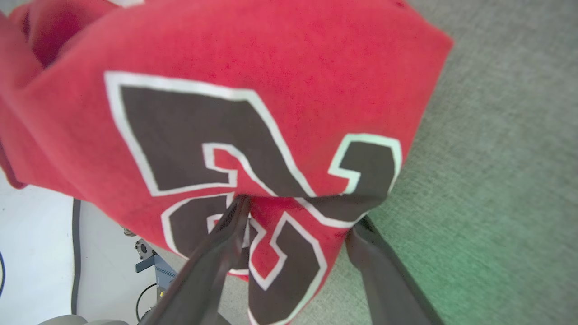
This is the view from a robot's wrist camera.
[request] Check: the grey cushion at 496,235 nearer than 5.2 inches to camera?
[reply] yes
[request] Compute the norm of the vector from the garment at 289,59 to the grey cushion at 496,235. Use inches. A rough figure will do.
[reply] roughly 3 inches
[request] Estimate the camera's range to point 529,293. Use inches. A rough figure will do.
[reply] roughly 3 inches
